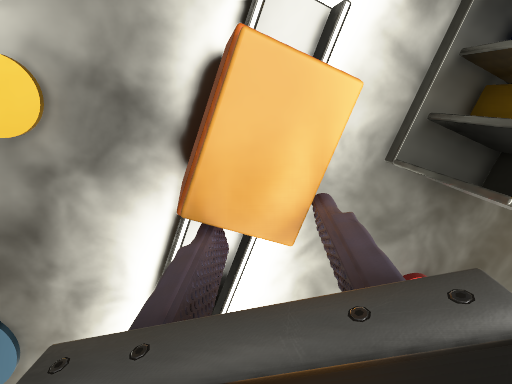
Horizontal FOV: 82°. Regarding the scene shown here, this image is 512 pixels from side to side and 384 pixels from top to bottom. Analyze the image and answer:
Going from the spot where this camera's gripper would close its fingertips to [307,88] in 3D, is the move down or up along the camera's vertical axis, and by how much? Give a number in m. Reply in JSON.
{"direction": "up", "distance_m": 0.070}

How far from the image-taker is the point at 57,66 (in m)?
0.19

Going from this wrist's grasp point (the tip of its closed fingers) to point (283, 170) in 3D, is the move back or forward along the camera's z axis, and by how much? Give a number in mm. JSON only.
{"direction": "back", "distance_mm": 31}

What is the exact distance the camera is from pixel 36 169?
20.8 cm

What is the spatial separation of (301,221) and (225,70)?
88 mm

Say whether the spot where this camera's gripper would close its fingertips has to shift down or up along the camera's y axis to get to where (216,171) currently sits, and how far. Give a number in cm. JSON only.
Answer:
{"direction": "up", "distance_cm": 3.0}

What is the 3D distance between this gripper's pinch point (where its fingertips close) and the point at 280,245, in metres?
0.08

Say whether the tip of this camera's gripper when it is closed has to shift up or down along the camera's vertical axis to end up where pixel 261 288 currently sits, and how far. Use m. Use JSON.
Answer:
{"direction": "down", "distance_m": 0.069}

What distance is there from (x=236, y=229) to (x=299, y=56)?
91 millimetres

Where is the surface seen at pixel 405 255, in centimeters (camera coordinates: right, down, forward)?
(14.7, 6.3, 29.2)

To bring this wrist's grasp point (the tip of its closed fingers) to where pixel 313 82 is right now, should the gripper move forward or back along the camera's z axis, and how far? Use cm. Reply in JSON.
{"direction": "back", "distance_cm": 4.2}

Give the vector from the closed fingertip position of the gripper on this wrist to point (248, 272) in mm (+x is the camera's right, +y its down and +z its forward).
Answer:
(-15, 53, 81)

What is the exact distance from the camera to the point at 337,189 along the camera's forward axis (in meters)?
0.26

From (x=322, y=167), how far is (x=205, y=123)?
6.5 centimetres

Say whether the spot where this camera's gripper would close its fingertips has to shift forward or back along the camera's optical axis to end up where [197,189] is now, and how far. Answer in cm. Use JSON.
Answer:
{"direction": "back", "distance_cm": 3.6}

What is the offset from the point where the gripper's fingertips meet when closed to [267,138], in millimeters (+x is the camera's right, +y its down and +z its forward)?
(-2, -46, -37)

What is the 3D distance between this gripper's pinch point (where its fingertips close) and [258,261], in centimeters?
9.0

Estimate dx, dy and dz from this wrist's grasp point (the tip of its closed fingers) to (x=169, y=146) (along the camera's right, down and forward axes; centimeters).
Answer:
(-7.2, -5.3, 3.5)

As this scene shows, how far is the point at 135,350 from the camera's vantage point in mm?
69

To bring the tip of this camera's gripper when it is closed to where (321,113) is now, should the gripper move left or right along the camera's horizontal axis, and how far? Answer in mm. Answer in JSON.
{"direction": "right", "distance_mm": 25}
